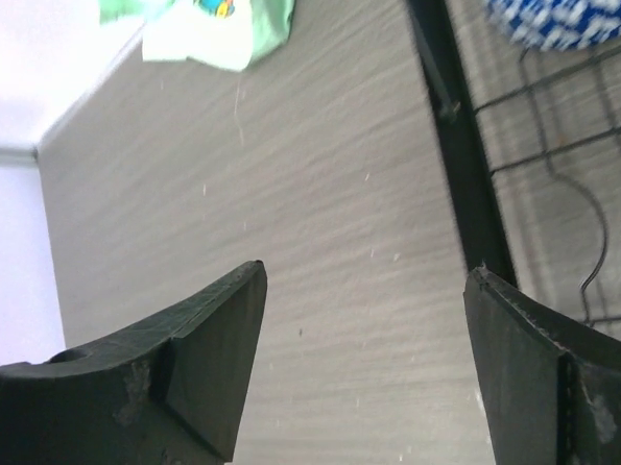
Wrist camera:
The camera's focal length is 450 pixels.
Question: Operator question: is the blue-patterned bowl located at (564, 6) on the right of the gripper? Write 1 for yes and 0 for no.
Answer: 1

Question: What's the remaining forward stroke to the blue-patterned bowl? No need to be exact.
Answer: 11 cm

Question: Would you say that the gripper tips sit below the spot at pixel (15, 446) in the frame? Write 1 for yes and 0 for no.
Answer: 0

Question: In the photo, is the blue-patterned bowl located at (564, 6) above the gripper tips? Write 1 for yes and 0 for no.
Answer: 1

